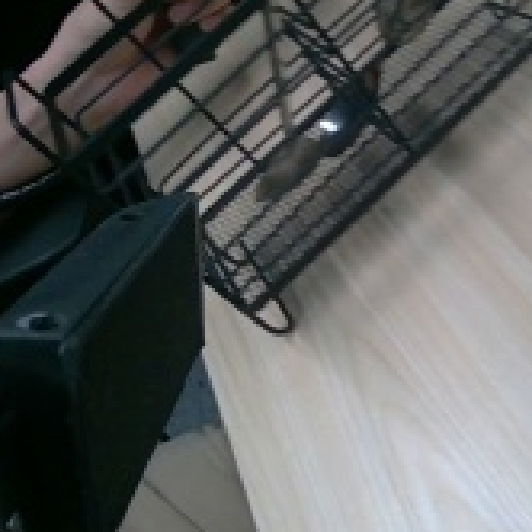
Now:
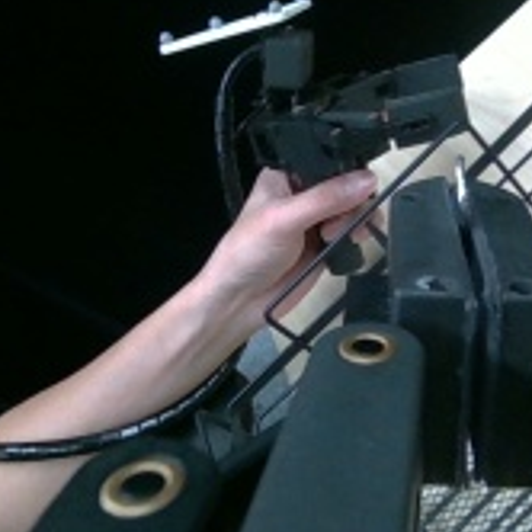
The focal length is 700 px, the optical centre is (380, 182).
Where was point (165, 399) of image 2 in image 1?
[13, 180]
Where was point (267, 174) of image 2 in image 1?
out of view
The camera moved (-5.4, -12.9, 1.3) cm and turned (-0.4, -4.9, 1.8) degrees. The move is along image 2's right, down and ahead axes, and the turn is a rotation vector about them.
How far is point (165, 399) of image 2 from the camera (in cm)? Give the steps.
Same point in image 1: (13, 180)
Lens distortion: small
With the camera's turn undone = (13, 180) rotated by (0.4, 4.9, -1.8) degrees = (86, 185)
Parallax in y = 185 - 399 = -214 px
Pixels from centre = 185 - 182 = 3 px
Depth = (focal length × move down - pixels from centre × move ahead) / parallax = (700 × (-12.9) - 3 × 1.3) / (-214) = (-9030 - 3.9) / (-214) = -9033.9 / (-214) = 42.2 cm
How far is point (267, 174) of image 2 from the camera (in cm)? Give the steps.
Same point in image 1: out of view, so can't triangulate
Depth by eye ≈ 40.9 cm
